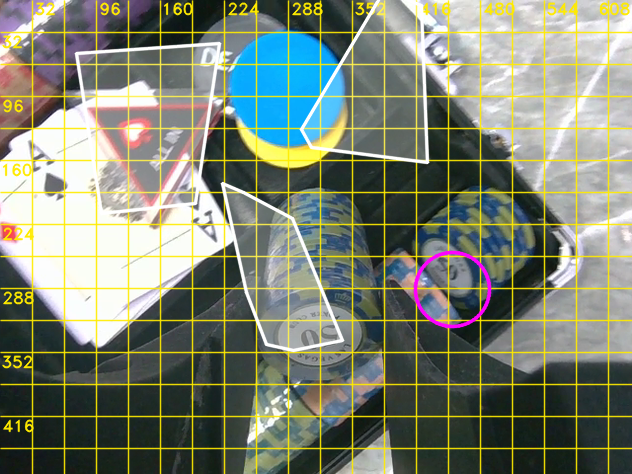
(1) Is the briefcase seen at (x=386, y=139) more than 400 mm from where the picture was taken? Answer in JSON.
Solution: {"answer": false}
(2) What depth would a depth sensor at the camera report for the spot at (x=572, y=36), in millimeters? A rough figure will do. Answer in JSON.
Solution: {"answer_mm": 200}
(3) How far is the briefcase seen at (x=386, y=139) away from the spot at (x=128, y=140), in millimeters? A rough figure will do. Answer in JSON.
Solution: {"answer_mm": 115}
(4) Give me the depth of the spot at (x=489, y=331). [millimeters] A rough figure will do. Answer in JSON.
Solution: {"answer_mm": 169}
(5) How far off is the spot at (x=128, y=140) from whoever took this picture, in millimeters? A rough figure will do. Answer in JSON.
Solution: {"answer_mm": 192}
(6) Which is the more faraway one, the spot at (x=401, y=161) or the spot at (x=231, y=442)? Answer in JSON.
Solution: {"answer": "spot at (x=401, y=161)"}
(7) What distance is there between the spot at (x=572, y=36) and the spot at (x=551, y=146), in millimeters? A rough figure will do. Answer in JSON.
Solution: {"answer_mm": 55}
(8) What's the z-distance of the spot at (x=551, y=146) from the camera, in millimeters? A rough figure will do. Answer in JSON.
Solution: {"answer_mm": 201}
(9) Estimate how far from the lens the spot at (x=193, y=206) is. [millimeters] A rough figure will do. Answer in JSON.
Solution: {"answer_mm": 192}
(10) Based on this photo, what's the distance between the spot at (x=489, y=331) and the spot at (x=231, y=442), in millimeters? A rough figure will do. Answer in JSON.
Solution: {"answer_mm": 111}
